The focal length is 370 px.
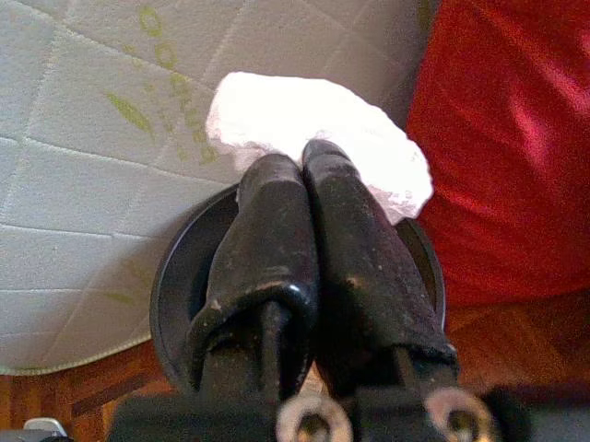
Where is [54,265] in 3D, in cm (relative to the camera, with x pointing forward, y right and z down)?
(43.4, -27.8, 5.5)

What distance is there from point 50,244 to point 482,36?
1.513ft

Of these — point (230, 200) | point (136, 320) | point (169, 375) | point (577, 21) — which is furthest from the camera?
point (136, 320)

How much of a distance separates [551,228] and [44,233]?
1.758 feet

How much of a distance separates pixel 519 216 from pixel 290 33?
29.0 centimetres

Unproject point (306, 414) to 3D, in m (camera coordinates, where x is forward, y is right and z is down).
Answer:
(0.057, 0.002, 0.030)

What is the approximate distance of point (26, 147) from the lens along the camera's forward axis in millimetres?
324

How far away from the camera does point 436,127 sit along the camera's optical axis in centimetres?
35.2

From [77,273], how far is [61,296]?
5.2 cm

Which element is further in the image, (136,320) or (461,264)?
(136,320)

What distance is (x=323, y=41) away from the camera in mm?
346

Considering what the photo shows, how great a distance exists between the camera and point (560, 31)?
0.24 m

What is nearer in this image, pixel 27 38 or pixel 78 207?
pixel 27 38

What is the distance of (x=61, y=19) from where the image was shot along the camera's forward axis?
26.7 cm

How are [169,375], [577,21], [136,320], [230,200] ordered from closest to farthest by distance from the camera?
[577,21] < [169,375] < [230,200] < [136,320]

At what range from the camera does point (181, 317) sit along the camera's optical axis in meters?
0.41

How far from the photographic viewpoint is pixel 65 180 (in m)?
0.36

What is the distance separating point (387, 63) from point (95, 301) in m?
0.48

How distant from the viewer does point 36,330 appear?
516 millimetres

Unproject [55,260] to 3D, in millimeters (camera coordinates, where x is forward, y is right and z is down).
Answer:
(429, -274, 48)

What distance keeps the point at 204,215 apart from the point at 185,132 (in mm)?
102

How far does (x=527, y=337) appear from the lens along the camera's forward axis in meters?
0.50
